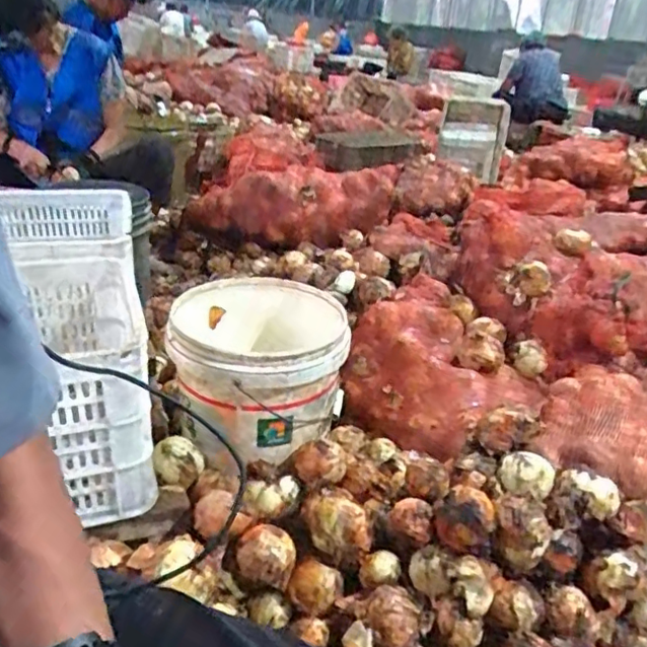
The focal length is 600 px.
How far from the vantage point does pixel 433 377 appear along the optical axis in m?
1.219

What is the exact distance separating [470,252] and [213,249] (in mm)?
908

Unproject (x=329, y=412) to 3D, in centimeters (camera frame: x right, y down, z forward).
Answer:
(1.0, 15.5, 105.4)

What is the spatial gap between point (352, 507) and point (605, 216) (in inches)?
56.49

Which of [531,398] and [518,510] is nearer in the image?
[518,510]

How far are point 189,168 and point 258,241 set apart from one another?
39.14 inches

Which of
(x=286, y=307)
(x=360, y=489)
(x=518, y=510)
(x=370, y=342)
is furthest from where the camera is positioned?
(x=370, y=342)

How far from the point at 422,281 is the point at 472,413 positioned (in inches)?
16.50

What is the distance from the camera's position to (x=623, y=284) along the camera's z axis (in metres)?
1.396

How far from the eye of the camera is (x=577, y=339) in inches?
51.26

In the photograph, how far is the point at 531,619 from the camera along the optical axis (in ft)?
2.660

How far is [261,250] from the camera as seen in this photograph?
1.919 meters

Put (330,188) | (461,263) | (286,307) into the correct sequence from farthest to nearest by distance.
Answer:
1. (330,188)
2. (461,263)
3. (286,307)

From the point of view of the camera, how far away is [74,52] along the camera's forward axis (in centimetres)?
185.3

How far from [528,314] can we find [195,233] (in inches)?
46.23

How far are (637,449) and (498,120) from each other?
6.813ft

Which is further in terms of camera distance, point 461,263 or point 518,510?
point 461,263

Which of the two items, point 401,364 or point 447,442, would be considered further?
point 401,364

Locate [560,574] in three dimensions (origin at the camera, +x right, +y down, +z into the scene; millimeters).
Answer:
(344, 365, 878)

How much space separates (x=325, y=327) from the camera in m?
1.114

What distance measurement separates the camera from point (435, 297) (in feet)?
4.589

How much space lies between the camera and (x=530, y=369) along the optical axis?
126.4 centimetres

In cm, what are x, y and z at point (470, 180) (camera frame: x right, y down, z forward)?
(63.0, -61.7, 259.6)
